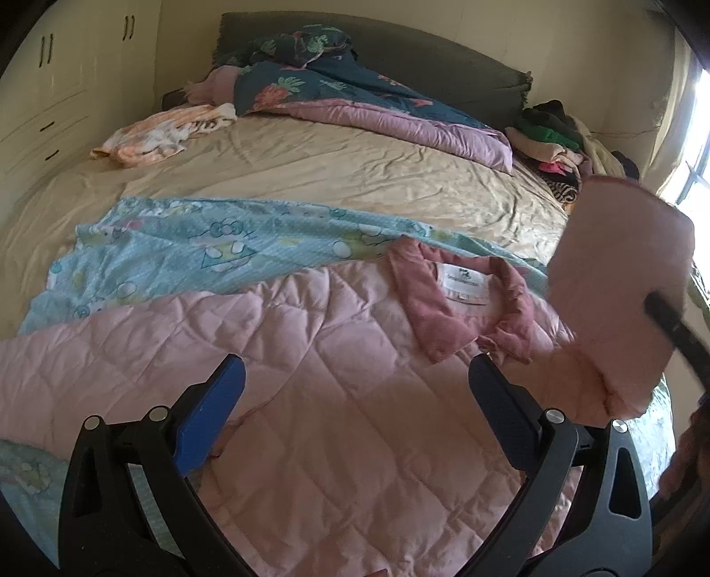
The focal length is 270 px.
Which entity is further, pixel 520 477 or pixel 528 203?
pixel 528 203

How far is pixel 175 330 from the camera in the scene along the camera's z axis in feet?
0.719

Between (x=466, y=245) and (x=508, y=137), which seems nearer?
(x=466, y=245)

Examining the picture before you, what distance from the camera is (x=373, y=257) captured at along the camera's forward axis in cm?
39.3

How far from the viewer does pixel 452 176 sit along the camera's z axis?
76.1 centimetres

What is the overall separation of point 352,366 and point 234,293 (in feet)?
0.542

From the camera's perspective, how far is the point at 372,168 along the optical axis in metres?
0.664

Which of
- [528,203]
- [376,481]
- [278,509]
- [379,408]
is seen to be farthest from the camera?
[528,203]

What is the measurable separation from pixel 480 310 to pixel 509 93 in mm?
1850

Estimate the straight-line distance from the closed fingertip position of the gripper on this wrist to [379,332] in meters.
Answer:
0.157

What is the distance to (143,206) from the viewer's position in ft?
1.270

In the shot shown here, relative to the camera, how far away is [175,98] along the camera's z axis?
122.2 cm

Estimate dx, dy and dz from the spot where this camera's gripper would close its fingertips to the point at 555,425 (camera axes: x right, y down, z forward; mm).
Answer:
(58, 7, -76)

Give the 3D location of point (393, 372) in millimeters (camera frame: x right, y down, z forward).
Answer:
(39, 89, 257)

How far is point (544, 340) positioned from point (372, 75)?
125.5 cm

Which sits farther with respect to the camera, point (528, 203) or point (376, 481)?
point (528, 203)

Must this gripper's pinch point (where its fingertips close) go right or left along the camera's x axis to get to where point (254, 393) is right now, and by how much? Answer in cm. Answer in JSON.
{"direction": "left", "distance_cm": 8.3}

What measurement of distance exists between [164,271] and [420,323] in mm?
329

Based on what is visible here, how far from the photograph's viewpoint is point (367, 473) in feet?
0.593

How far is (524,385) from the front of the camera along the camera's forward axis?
27.1cm

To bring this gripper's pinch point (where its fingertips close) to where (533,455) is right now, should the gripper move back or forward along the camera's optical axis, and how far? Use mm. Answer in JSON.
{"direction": "back", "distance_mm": 77}

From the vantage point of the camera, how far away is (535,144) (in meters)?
1.225

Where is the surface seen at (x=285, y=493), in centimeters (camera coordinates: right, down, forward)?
(-5.2, 15.7, 15.4)

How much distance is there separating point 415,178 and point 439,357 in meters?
0.535

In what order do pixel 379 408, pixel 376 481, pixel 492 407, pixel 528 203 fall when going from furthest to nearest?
1. pixel 528 203
2. pixel 379 408
3. pixel 376 481
4. pixel 492 407

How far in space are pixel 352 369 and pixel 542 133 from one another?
1754 mm

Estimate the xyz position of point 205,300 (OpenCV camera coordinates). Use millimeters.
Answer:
(-153, 19, 252)
